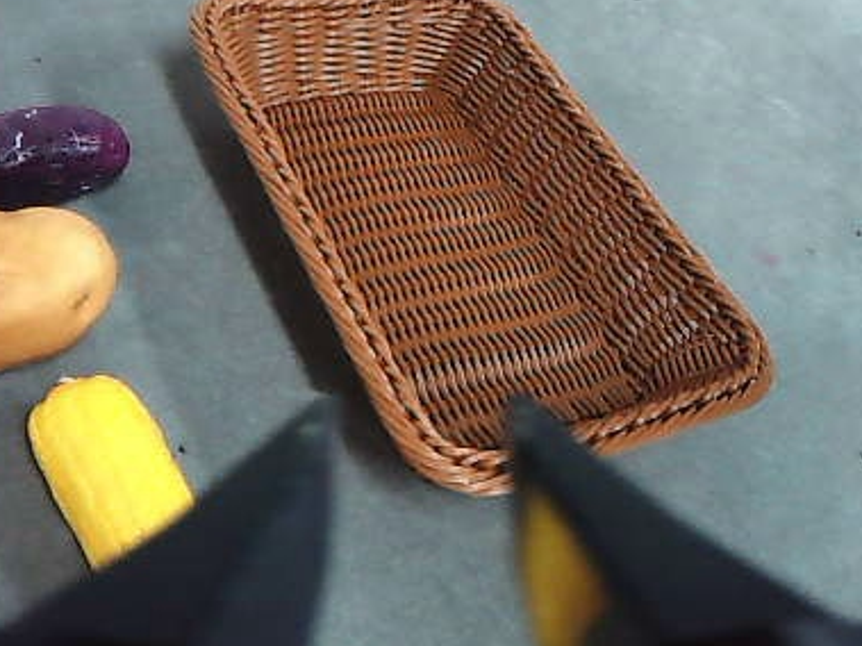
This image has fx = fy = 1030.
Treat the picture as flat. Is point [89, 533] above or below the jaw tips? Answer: below
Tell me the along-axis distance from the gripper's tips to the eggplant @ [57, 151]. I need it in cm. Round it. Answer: 32cm
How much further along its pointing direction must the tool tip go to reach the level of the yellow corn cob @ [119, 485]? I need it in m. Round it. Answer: 0.19m
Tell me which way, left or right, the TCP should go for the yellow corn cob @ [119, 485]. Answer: left
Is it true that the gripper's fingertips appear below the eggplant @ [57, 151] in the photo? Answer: yes
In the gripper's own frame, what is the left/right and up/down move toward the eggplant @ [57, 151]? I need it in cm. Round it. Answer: left by 16cm, then down by 6cm
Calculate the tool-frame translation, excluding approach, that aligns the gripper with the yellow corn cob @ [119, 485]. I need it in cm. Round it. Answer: left by 10cm, then down by 14cm
